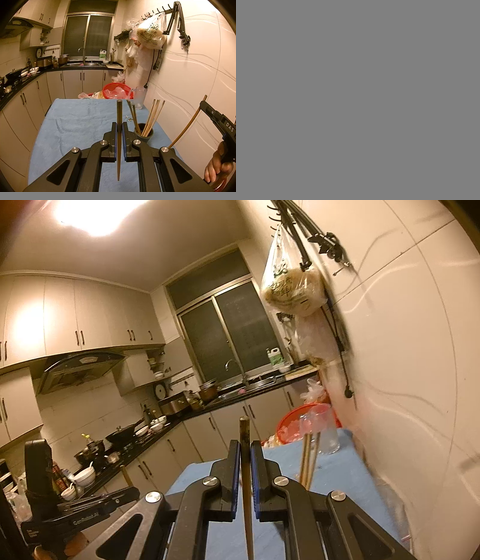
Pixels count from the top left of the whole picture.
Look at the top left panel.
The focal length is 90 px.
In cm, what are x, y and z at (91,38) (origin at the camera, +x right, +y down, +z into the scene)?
(-60.3, -142.8, 163.0)

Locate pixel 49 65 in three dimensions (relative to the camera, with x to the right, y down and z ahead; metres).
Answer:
(-1.229, -0.638, 1.198)

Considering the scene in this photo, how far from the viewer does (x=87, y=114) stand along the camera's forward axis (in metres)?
0.521

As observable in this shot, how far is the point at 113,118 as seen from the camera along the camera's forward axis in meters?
0.525

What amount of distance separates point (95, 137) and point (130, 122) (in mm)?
225

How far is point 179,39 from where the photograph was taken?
0.398m

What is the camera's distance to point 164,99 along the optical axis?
0.635 metres

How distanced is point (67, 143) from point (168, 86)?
2.329 ft

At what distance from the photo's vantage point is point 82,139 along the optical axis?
0.369 metres

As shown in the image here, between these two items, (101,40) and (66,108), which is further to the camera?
(101,40)

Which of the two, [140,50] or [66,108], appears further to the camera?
[140,50]

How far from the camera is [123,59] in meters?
1.485

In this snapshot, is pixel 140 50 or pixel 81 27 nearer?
pixel 140 50

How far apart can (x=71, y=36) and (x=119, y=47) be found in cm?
116.1

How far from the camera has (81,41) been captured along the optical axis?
160.5 cm

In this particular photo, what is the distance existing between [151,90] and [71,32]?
6.793ft

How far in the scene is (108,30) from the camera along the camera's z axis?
5.281ft

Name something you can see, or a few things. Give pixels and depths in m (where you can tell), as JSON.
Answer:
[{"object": "red basket", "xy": [116, 91], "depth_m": 0.875}, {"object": "clear glass pitcher", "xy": [139, 97]}, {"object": "blue-covered table", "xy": [77, 118], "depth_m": 0.477}, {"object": "dark cup", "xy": [143, 133], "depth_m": 0.368}, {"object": "dark wooden chopstick", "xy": [119, 133]}]
